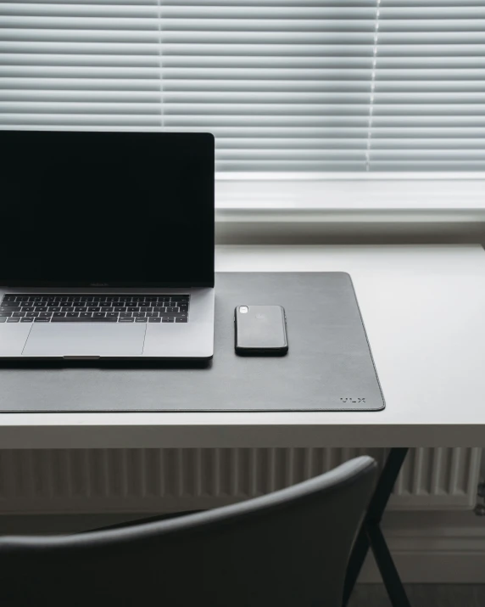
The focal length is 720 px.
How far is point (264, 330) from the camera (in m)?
1.148
